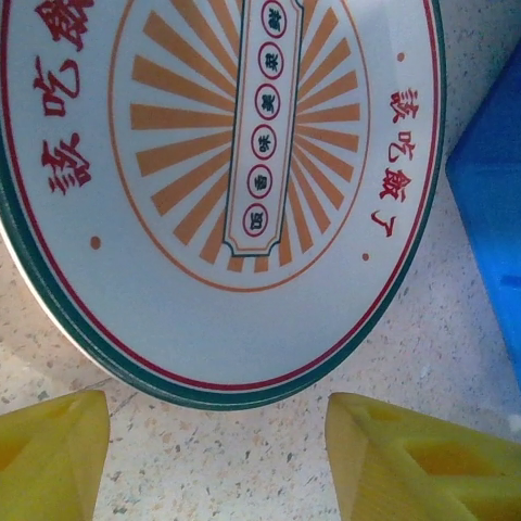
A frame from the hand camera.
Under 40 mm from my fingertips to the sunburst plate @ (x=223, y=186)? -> no
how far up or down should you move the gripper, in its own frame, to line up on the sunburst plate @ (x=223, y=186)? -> 34 mm up
